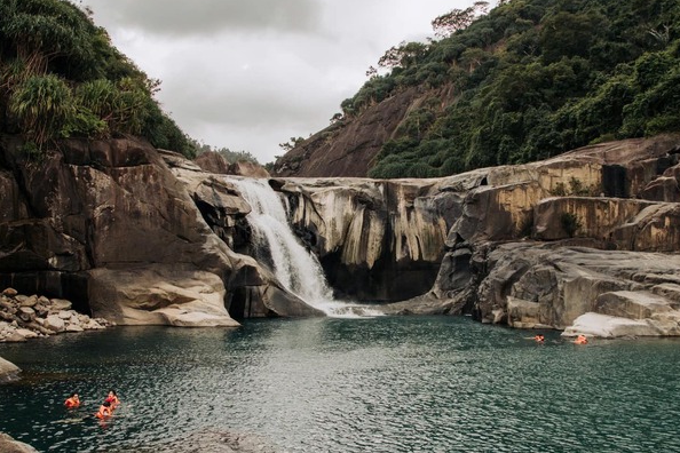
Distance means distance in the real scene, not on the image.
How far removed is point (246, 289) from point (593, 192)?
26114mm

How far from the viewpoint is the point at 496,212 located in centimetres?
4383

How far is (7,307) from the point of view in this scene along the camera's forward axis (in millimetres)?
32772

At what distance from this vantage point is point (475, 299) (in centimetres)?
4191

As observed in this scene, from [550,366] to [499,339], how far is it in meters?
8.06

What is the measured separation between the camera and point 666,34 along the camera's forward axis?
58.5 metres

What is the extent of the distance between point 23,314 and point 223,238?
48.3 feet

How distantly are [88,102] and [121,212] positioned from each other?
810 cm

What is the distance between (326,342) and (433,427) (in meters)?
15.4

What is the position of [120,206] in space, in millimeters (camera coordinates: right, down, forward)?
(-13675, -1203, 38159)

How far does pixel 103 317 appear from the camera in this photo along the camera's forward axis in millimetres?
36047

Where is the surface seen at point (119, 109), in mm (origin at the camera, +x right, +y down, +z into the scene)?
(-14596, -7720, 40914)

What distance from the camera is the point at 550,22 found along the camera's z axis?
66.3 metres

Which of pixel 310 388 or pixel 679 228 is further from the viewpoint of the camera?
pixel 679 228

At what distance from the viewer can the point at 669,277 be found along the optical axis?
31.8 metres

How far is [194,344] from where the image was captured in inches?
1139

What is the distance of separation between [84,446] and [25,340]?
18.7 metres

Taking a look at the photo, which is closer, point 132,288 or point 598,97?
point 132,288

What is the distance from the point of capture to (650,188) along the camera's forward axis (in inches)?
1626

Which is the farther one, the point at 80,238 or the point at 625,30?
the point at 625,30

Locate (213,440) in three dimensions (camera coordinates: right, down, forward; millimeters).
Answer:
(-3005, 5108, 14148)

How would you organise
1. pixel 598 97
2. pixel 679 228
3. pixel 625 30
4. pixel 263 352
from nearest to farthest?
pixel 263 352 < pixel 679 228 < pixel 598 97 < pixel 625 30

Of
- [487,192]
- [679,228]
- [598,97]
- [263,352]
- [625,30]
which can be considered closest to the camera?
[263,352]
